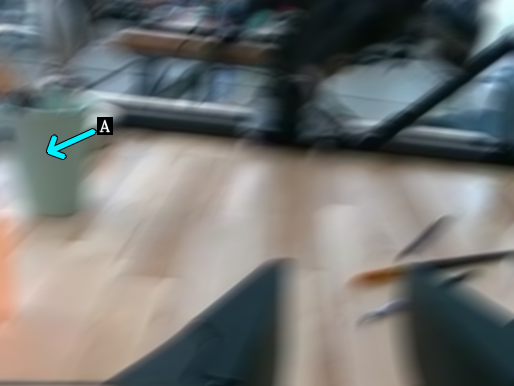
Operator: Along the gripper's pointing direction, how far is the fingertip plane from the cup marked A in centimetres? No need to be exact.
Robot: 34 cm
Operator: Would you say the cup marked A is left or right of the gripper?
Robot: left
